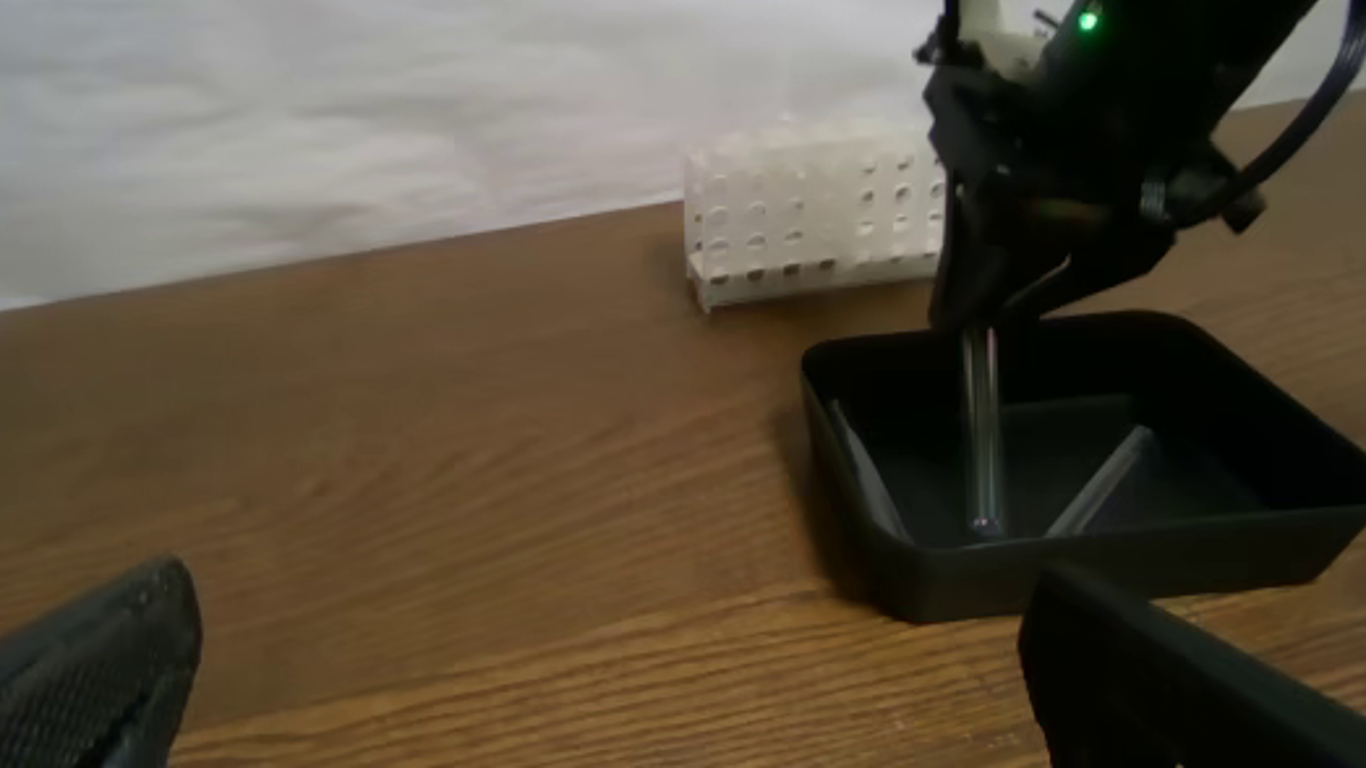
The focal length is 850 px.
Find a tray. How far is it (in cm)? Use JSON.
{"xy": [1249, 531], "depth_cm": 28.9}
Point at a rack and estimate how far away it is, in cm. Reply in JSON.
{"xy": [816, 220], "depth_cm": 49.2}
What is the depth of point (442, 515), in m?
0.374
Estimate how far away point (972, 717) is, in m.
0.272
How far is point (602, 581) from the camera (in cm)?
33.5
